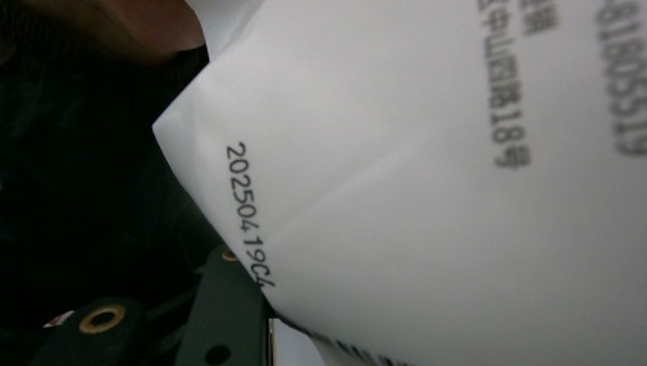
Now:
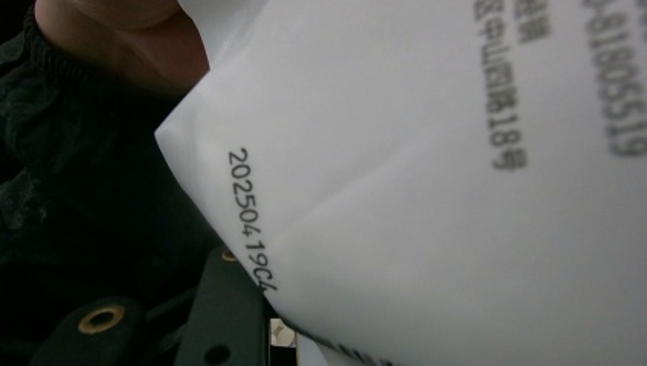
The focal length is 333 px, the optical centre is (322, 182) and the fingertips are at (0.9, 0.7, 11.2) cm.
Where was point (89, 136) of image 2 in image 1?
[52, 99]
